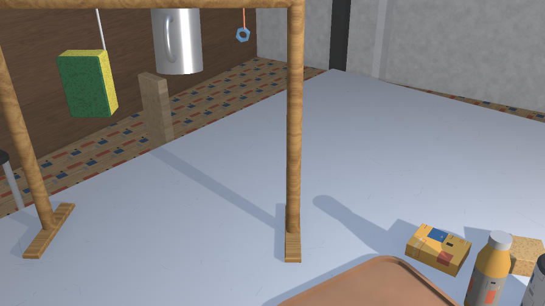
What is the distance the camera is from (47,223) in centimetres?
86.5

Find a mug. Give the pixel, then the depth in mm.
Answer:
[180,40], 684 mm

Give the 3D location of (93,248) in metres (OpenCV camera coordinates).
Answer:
(-0.337, 0.180, 0.845)

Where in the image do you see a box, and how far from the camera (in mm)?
[438,249], 791 mm

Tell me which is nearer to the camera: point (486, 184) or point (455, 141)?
point (486, 184)

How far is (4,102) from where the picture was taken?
739 mm

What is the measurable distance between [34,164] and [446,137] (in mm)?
987

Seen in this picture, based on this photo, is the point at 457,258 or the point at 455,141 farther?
the point at 455,141

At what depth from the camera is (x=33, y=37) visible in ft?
8.422

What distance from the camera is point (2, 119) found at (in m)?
2.543

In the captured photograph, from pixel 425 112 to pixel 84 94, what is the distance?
3.286 feet

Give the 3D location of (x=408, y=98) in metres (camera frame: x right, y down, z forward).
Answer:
(0.438, -0.175, 1.447)

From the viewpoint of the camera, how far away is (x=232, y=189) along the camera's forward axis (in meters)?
1.009

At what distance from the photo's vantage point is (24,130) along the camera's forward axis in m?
0.774

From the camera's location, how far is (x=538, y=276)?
0.644 meters

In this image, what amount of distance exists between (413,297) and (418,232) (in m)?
0.140

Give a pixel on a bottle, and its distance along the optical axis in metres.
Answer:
(489, 271), 0.652 metres

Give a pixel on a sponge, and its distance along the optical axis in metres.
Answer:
(87, 83), 0.690 metres

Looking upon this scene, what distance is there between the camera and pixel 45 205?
0.849m

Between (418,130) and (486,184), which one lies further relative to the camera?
(418,130)

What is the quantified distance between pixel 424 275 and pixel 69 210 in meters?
0.706
